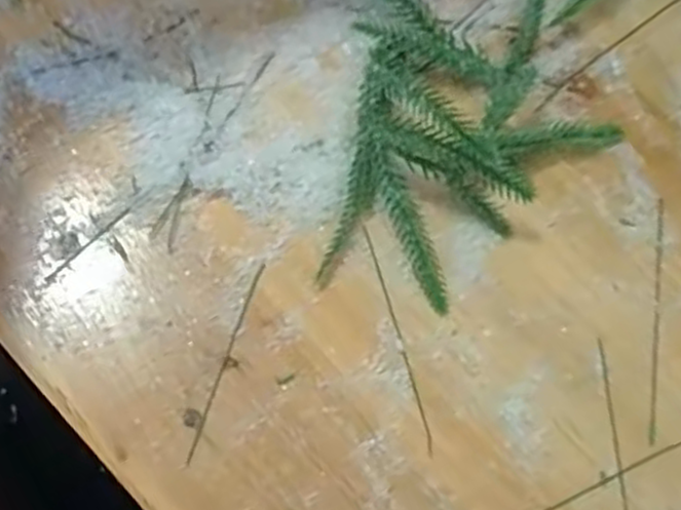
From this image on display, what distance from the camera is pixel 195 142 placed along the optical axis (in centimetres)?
31.4

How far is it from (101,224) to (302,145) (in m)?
0.09

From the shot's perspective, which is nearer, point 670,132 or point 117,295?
point 117,295

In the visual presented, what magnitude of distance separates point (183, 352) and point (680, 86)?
240mm

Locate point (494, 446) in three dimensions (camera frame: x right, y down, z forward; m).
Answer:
(0.059, 0.074, 0.292)

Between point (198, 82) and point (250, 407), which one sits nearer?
point (250, 407)

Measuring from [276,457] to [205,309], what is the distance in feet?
0.21

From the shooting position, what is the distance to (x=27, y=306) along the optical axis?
29.7 centimetres

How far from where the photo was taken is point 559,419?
29.8 centimetres

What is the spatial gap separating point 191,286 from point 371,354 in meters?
0.08

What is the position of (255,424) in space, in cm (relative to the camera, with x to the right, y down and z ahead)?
(-3.3, 6.5, 29.0)

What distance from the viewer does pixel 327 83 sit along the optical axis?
1.074ft

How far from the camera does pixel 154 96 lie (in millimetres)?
319

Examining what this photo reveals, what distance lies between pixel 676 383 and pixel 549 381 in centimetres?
5.0

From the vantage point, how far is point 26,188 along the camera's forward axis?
31.1 centimetres

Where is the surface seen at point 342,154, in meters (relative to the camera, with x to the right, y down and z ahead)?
(0.001, -0.041, 0.317)

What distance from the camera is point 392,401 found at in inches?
11.65

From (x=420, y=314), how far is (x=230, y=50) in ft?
0.45

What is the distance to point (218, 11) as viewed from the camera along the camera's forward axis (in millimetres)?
334

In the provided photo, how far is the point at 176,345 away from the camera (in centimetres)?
29.8

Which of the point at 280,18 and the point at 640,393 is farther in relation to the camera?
the point at 280,18
